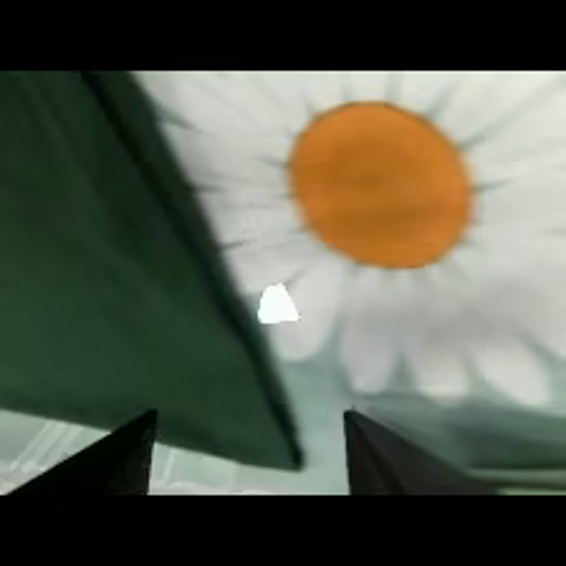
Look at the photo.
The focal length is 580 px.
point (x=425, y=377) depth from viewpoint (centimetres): 17.7
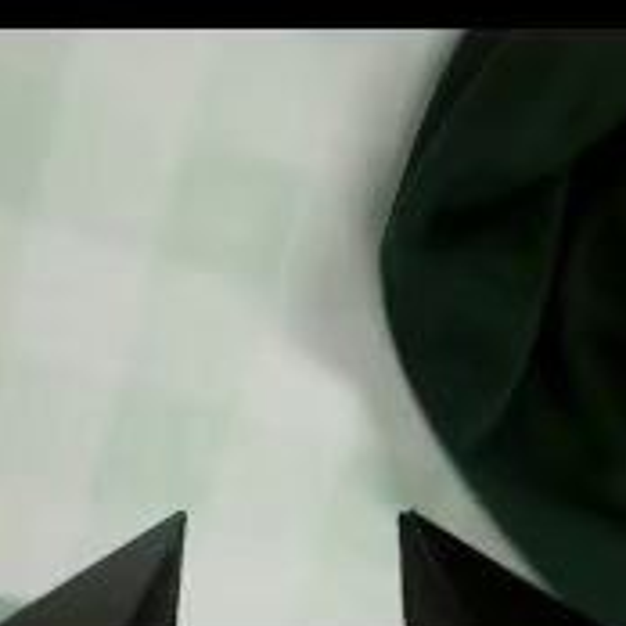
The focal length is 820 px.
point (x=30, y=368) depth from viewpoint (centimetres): 26.8
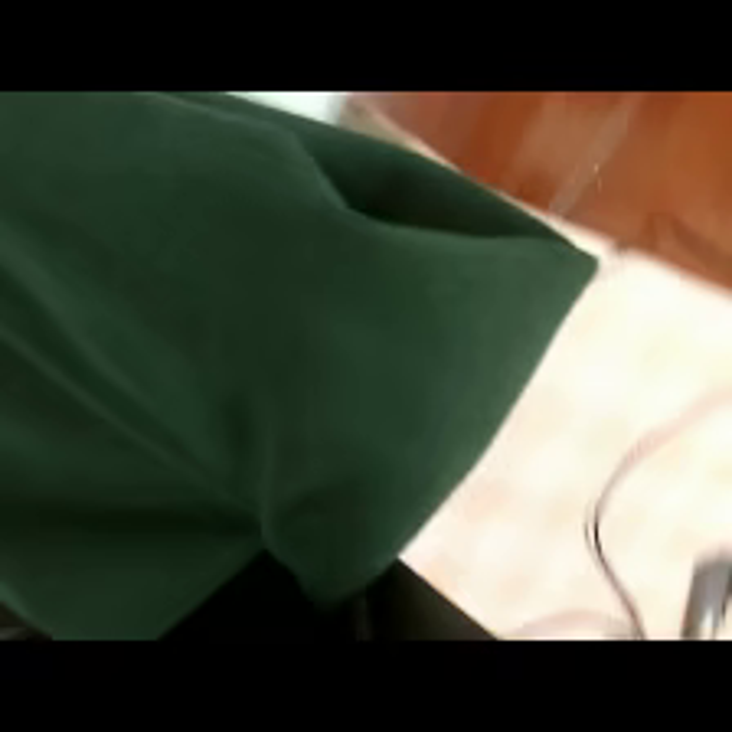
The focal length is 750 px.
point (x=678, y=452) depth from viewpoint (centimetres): 55.7
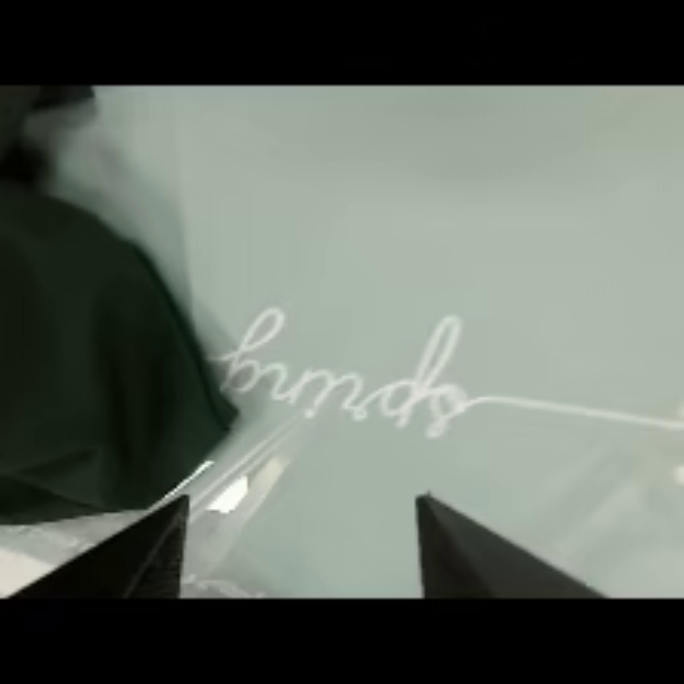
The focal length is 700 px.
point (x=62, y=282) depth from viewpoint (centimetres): 28.2
